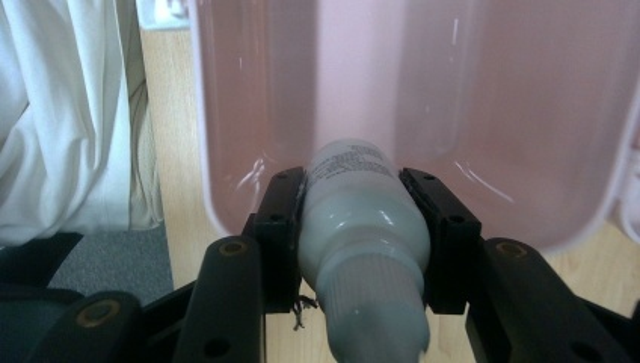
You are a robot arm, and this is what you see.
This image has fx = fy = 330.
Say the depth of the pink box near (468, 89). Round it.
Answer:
23 cm
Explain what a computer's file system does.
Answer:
It organises how data is stored on a drive so that files can be named, found, read and changed.
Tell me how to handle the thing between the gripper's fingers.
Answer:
Hold it firmly around its rounded body without squeezing too hard, and keep the cap closed so nothing spills.
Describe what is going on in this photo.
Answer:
A black two-fingered gripper is holding a pale bottle with a ribbed cap above or beside a shiny pink plastic container. The container sits on a light wood-look surface. White fabric hangs at the left, with grey flooring below it.
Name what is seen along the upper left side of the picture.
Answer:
It is white fabric hanging in loose folds.
